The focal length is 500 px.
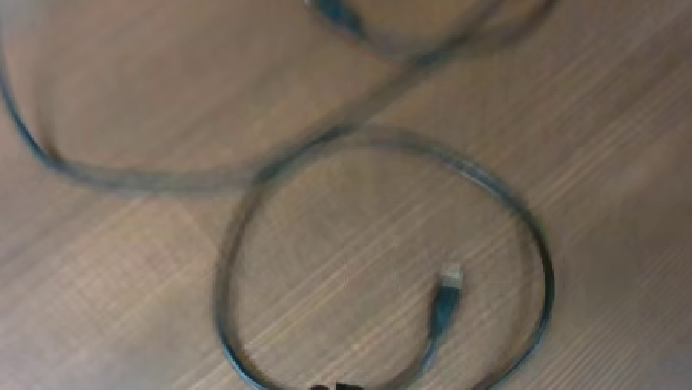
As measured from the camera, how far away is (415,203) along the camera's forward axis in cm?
21.2

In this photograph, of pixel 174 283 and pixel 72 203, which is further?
pixel 72 203

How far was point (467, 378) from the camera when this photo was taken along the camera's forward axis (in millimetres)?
182

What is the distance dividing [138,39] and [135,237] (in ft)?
0.367

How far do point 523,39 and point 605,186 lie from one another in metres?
0.081

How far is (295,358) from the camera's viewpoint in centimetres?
19.2

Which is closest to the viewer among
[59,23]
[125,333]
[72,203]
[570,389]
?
[570,389]

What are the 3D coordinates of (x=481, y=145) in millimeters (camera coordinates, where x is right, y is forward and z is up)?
(59, 220, 21)

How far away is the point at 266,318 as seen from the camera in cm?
19.9

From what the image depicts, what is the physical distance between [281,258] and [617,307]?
0.436 feet

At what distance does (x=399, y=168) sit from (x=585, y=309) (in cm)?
9.3

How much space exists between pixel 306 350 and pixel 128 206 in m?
0.107

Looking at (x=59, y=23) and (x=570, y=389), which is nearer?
(x=570, y=389)

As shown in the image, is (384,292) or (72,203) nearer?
(384,292)

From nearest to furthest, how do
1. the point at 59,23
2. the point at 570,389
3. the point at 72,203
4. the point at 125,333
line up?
the point at 570,389
the point at 125,333
the point at 72,203
the point at 59,23

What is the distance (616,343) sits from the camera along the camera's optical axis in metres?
0.182

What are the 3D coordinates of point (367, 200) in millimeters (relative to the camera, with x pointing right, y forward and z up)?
(9, 215, -3)

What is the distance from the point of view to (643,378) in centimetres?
17.6

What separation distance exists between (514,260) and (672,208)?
0.220ft

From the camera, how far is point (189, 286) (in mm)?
208

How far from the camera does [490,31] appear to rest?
243 millimetres

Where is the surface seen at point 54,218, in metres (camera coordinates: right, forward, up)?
(-0.136, 0.229, -0.011)

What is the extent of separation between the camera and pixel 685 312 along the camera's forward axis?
0.184m
